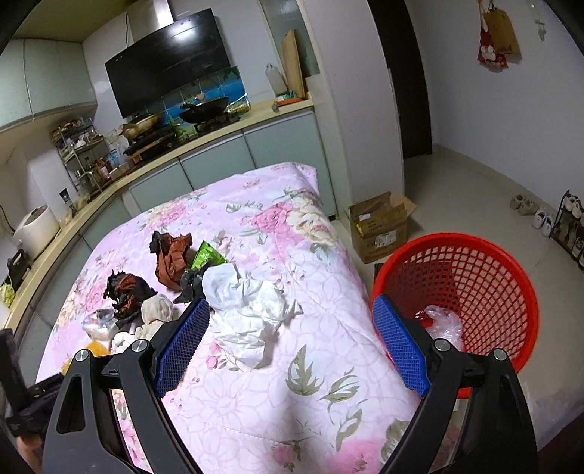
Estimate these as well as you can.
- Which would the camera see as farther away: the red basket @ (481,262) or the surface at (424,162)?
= surface at (424,162)
